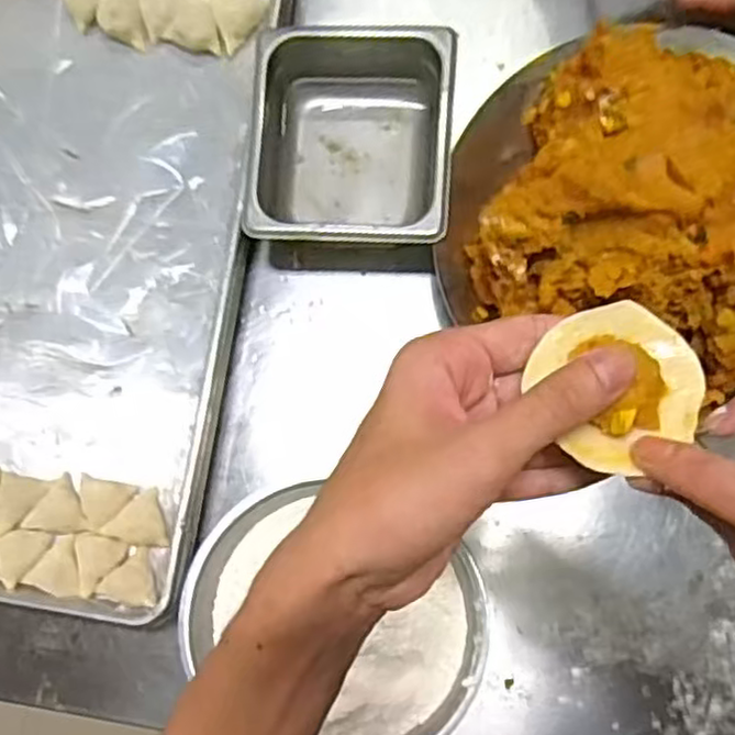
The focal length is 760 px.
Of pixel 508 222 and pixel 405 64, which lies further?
pixel 405 64

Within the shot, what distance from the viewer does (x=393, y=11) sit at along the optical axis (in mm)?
769

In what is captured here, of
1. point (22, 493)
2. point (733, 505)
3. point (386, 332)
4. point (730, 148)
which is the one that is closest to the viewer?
point (733, 505)

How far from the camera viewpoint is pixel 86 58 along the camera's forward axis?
74.5 centimetres

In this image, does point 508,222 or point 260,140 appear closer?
point 508,222

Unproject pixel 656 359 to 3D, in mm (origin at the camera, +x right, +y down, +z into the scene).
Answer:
(112, 0, 308)

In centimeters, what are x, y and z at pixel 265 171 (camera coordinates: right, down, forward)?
(-8.7, -15.3, 67.4)

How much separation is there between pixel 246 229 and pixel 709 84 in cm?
33.9

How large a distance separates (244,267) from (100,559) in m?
0.277

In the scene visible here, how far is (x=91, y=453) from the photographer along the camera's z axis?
659 mm

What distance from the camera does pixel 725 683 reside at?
596 millimetres

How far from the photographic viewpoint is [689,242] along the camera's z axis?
54.2 centimetres

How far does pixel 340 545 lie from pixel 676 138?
0.413 meters

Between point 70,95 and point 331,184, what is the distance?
0.823 feet

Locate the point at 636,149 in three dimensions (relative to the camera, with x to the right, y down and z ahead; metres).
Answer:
(0.177, -0.136, 0.554)

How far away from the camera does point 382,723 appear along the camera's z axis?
52.9cm

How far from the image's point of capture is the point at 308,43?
0.694 m

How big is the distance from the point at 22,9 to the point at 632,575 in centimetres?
73.8

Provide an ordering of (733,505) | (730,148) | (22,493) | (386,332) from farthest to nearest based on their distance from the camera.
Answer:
(386,332), (22,493), (730,148), (733,505)

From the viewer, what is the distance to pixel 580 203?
1.818 feet

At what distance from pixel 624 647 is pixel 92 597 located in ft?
1.466

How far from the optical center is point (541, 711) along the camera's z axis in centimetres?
59.2
